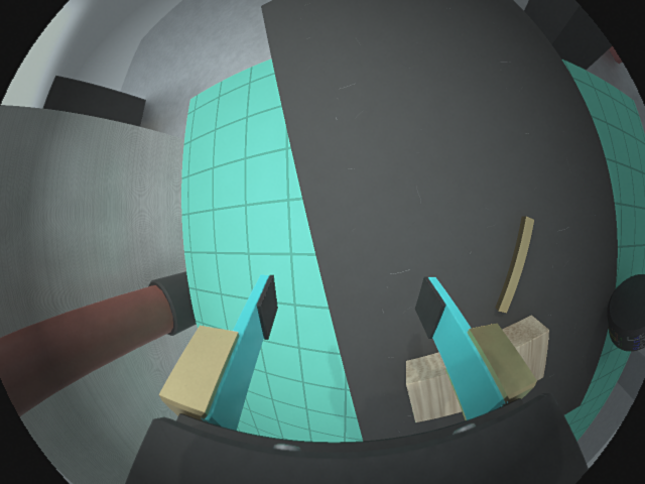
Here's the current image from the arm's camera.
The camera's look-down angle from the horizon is 71 degrees.
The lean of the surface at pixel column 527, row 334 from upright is 0 degrees.
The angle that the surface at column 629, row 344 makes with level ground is 64 degrees.
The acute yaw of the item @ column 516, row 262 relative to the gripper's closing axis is 78 degrees.
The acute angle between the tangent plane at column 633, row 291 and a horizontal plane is 90 degrees.
